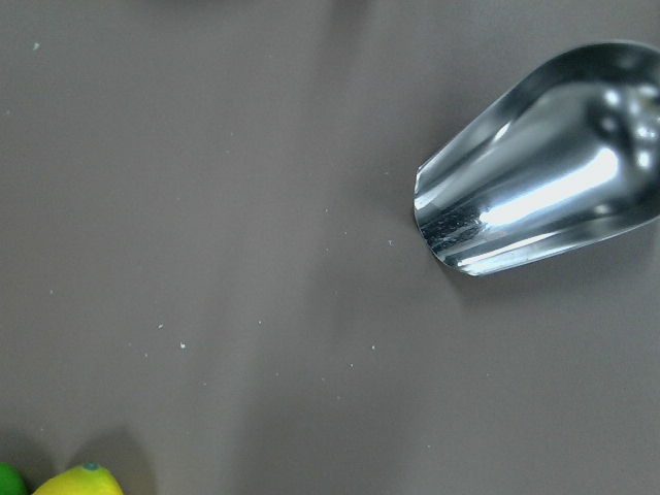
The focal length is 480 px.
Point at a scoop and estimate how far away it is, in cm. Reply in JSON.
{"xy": [551, 174], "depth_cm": 25.1}
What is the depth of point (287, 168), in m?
0.301
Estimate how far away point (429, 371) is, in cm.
26.9
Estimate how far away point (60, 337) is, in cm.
30.9
